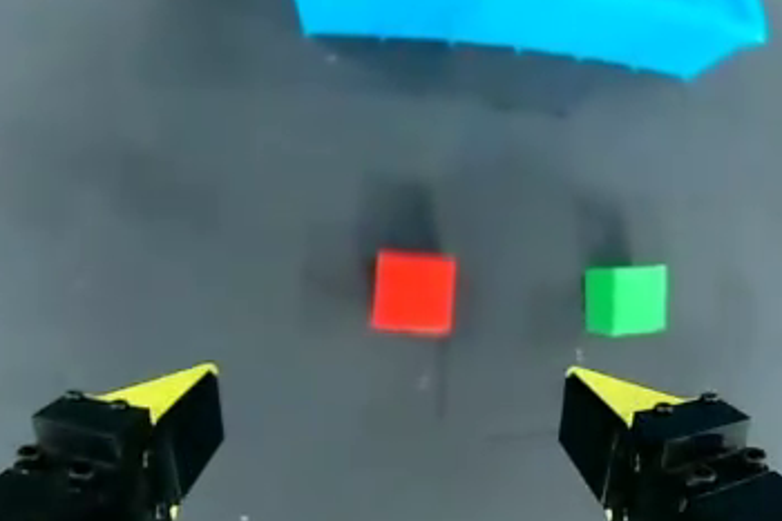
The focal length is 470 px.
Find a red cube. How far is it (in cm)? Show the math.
Location: (412, 302)
Edge pixels: (410, 335), (416, 254)
Size in the image = sqrt((416 - 410)^2 + (335 - 254)^2) = 81 px
Real size: about 3.2 cm
Distance from the camera = focal length * real size / size in the image = 470 * 3.2 / 81 = 18.6 cm
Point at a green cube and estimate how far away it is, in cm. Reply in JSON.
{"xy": [626, 300], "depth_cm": 18.6}
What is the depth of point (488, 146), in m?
0.220
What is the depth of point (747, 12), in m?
0.167
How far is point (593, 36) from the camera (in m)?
0.202
